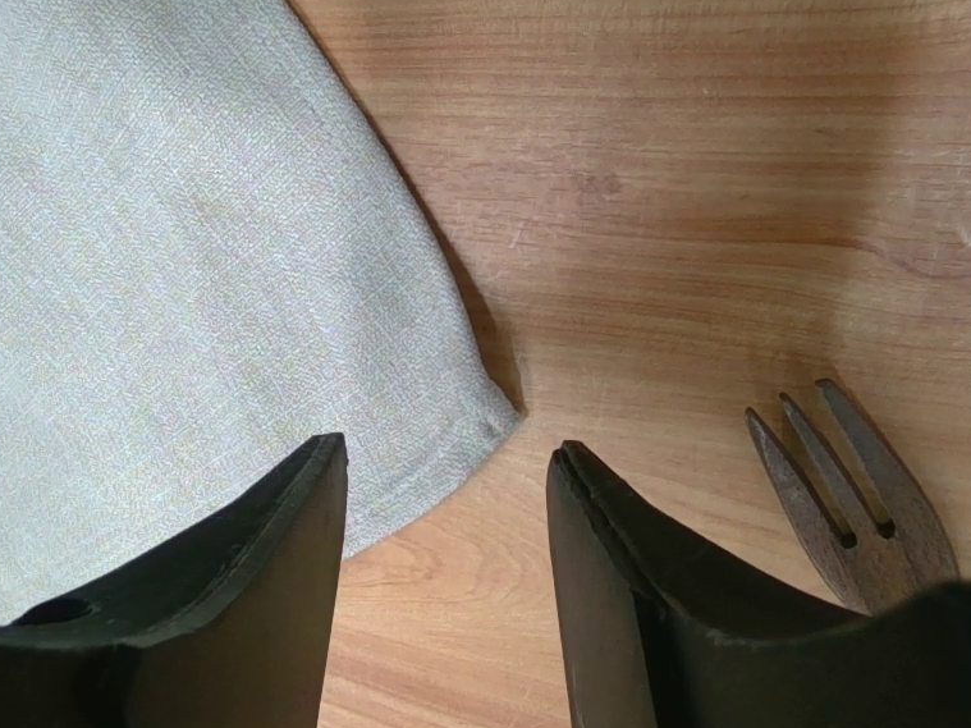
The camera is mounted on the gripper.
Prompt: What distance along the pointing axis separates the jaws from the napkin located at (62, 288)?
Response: about 7.7 cm

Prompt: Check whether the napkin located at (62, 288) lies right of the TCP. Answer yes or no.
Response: no

